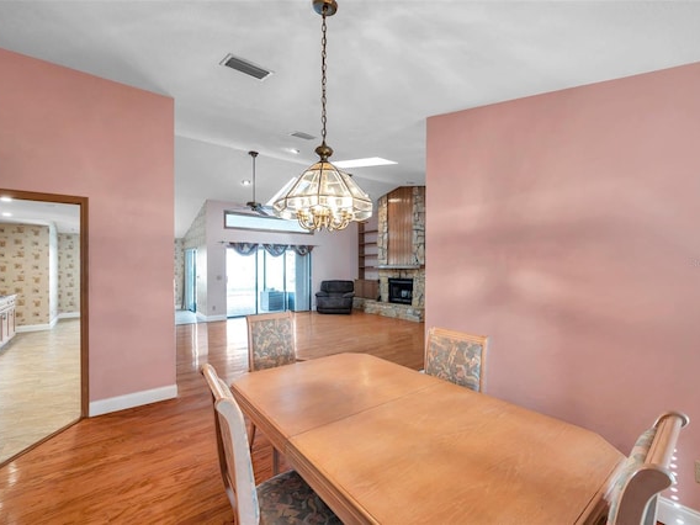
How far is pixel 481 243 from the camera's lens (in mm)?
3046

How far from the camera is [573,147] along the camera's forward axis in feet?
8.24

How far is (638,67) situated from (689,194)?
2.95ft

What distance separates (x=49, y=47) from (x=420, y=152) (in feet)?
13.6

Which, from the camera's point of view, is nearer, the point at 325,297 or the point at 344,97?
the point at 344,97

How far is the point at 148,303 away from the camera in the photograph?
126 inches

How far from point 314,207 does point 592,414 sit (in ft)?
8.07

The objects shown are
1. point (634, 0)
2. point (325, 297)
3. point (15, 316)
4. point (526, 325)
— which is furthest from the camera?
point (325, 297)

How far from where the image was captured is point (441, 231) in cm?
333

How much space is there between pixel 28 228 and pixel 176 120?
4959 millimetres

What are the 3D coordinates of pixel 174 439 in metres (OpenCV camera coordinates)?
(-1.42, 1.43, 2.60)

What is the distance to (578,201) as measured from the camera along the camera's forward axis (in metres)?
2.49

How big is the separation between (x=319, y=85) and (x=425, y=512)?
10.1 feet

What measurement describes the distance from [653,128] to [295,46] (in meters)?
2.47

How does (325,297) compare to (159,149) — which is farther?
(325,297)

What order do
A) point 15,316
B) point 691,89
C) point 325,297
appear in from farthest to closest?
point 325,297
point 15,316
point 691,89

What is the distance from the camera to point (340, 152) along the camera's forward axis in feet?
16.0

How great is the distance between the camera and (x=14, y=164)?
8.41 feet

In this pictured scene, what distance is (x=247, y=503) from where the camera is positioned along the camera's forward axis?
3.65 ft

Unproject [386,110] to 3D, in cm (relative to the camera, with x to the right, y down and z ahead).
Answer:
(37, -157, 339)

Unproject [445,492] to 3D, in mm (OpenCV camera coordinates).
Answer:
(292, 708, 1021)

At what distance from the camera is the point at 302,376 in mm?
1997

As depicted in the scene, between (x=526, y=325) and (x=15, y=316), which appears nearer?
(x=526, y=325)
